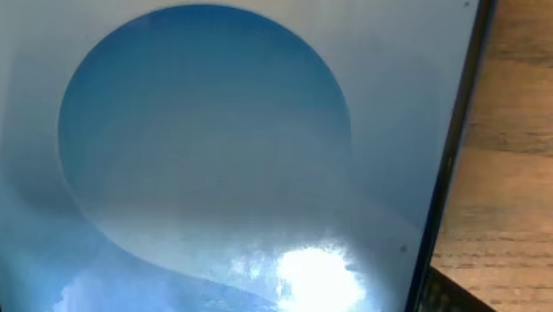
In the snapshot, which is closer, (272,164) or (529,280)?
(272,164)

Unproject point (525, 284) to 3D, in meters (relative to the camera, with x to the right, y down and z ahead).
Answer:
(0.047, 0.024, 0.105)

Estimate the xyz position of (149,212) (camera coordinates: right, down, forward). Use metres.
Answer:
(-0.020, 0.009, 0.077)

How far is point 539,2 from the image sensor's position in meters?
0.079

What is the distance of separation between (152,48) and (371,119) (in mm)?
33

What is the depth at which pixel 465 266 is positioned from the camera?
0.334 ft

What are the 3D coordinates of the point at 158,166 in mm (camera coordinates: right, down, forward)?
(-18, 1, 74)

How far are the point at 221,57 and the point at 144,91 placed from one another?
0.039 ft

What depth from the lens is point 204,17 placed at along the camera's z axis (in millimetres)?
65

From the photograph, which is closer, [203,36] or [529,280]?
[203,36]

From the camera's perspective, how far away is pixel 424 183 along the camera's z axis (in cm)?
8.1

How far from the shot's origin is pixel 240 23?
0.066m

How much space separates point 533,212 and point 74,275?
81 mm

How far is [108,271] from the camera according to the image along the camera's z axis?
81 millimetres

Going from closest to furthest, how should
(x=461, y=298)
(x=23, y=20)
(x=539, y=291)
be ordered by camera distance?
(x=23, y=20) → (x=461, y=298) → (x=539, y=291)

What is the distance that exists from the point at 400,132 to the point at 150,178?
3.8cm

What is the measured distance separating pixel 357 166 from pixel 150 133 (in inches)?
1.23

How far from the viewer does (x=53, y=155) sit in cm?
7.1

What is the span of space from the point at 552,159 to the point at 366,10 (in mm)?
47

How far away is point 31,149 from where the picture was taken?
0.070 metres

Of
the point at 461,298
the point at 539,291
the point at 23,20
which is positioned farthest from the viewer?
the point at 539,291

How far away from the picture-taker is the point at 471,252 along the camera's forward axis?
100mm
